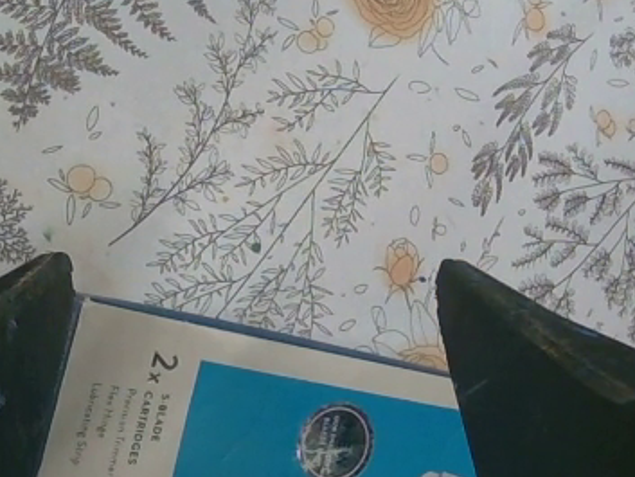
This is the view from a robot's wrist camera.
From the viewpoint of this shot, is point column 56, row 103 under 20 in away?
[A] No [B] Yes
[B] Yes
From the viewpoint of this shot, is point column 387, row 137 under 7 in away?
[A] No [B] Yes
[A] No
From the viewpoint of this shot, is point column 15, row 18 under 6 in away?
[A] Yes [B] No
[B] No
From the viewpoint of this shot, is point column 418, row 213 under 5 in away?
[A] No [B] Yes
[A] No
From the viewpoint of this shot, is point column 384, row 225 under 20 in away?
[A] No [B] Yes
[B] Yes
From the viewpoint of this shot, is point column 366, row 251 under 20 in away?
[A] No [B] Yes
[B] Yes
